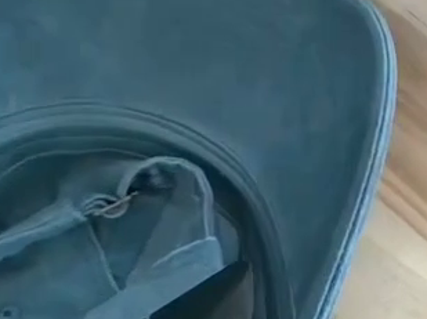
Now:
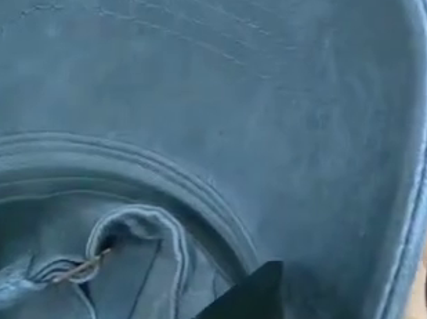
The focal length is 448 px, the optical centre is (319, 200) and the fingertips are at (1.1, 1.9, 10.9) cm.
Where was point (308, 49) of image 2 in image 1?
[296, 48]
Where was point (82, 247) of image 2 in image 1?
[113, 190]
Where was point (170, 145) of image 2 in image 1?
[192, 114]
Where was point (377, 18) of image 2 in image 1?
[350, 30]
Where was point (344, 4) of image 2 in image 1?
[322, 21]
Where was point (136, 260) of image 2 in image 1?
[147, 206]
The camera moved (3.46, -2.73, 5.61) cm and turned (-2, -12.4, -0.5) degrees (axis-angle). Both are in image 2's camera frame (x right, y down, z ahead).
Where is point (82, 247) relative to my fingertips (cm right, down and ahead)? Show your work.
Match in image 1: (113, 190)
Lens distortion: small
Without the rotation = (113, 190) rotated by (2, 12.4, 0.5) degrees = (221, 174)
Shift in x = 221 - 82 = 139 px
Pixels from centre = 221 - 319 = -98 px
Depth = (focal length * move right - pixels from centre * move ahead) / shift = (448 * 3.46 - (-98) * 5.61) / 139 = (1550.08 - (-549.78)) / 139 = 2099.86 / 139 = 15.1 cm
Right of the camera = (x - centre x) * depth / focal length = (82 - 319) * 15.1 / 448 = -8.0 cm
Down from the camera = (y - centre y) * depth / focal length = (247 - 200) * 15.1 / 448 = 1.6 cm
Offset = (right, down, depth) - fingertips = (-8.0, 1.6, 15.1) - (1.1, 1.9, 10.9) = (-9.1, -0.3, 4.2) cm
Would the fingertips close on that exact spot? no
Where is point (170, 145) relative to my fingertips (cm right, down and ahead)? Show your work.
Match in image 1: (192, 114)
Lens distortion: small
Without the rotation = (192, 114) rotated by (2, 12.4, 0.5) degrees = (292, 100)
Shift in x = 292 - 170 = 122 px
Pixels from centre = 292 - 319 = -27 px
Depth = (focal length * move right - pixels from centre * move ahead) / shift = (448 * 3.46 - (-27) * 5.61) / 122 = (1550.08 - (-151.47)) / 122 = 1701.55 / 122 = 13.9 cm
Right of the camera = (x - centre x) * depth / focal length = (170 - 319) * 13.9 / 448 = -4.6 cm
Down from the camera = (y - centre y) * depth / focal length = (145 - 200) * 13.9 / 448 = -1.7 cm
Offset = (right, down, depth) - fingertips = (-4.6, -1.7, 13.9) - (1.1, 1.9, 10.9) = (-5.7, -3.6, 3.0) cm
Would the fingertips close on that exact spot? no
